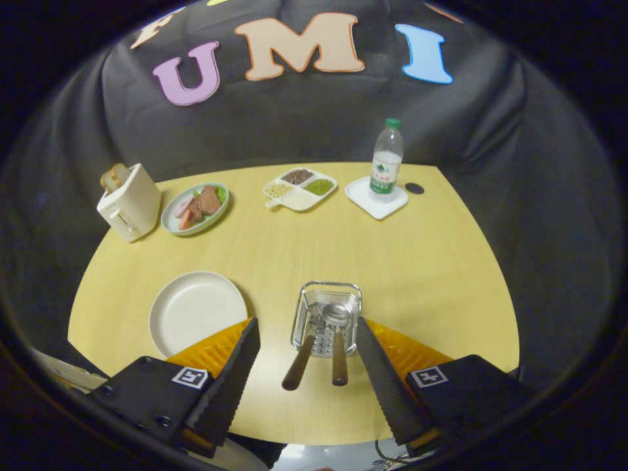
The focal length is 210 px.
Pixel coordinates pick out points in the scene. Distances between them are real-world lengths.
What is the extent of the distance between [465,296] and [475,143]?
1.886 feet

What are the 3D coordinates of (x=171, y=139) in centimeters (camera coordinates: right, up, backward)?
(-55.0, 43.9, -61.6)

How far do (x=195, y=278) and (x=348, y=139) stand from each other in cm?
62.8

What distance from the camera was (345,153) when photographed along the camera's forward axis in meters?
0.676

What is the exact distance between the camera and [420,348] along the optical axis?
0.092 meters

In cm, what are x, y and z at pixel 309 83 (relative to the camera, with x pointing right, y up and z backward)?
(-1.2, 50.8, -47.0)

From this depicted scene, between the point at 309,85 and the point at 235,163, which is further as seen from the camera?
the point at 235,163

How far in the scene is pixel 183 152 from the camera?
0.678 meters

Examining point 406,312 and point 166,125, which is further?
point 166,125

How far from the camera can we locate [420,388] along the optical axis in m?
0.053

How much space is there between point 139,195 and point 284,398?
679 mm

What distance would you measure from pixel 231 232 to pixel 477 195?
766 mm

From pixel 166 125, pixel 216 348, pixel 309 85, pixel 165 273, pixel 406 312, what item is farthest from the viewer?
pixel 166 125

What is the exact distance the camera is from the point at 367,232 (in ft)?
1.463

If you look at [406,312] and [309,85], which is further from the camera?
[309,85]

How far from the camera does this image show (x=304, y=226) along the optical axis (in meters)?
0.472

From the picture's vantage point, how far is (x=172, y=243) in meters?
0.477

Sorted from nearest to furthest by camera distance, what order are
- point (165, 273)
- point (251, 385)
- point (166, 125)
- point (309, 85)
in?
point (251, 385), point (165, 273), point (309, 85), point (166, 125)

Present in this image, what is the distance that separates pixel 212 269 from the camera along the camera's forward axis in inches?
16.39

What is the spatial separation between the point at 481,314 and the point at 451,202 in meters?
0.342

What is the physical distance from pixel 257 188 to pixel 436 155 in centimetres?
59.4

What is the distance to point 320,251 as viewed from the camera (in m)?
0.425

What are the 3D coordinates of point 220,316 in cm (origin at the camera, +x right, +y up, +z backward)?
(-16.7, -16.4, -32.9)
